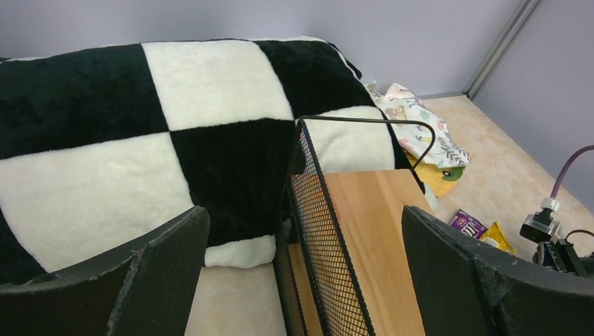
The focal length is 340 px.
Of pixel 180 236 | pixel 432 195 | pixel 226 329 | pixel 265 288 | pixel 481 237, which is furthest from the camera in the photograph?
pixel 432 195

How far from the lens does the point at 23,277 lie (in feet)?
1.019

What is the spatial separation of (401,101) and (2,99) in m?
0.678

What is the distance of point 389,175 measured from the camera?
39.5cm

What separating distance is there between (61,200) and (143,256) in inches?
10.88

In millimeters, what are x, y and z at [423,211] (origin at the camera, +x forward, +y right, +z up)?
(132, 50, -17)

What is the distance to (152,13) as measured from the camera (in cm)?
51.0

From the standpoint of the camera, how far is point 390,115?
711 millimetres

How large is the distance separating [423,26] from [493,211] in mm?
413

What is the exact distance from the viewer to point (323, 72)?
19.11 inches

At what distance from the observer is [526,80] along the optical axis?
0.810 meters

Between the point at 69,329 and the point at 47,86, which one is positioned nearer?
the point at 69,329

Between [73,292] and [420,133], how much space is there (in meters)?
0.717

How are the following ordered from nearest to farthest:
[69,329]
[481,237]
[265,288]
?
[69,329]
[265,288]
[481,237]

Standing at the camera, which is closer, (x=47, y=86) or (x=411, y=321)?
(x=411, y=321)

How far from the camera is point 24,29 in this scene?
1.516 feet

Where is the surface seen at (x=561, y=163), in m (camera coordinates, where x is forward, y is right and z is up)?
(0.770, 0.620, 0.012)

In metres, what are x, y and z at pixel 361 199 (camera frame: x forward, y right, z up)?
(0.362, 0.069, -0.034)

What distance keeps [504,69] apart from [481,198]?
0.420 meters

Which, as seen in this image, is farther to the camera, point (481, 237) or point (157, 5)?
point (481, 237)

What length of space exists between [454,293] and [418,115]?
703 millimetres

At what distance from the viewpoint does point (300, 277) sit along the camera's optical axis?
1.183 feet

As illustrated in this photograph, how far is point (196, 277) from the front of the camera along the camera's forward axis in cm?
13.2
